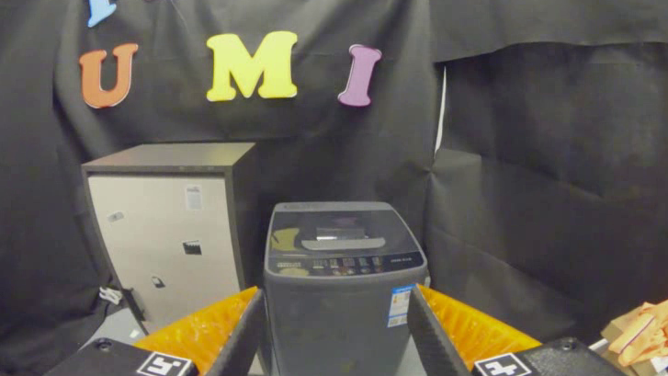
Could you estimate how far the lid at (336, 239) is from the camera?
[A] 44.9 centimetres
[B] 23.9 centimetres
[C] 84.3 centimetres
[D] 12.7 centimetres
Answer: C
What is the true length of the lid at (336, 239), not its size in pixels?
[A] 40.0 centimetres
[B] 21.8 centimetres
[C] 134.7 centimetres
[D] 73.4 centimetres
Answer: A
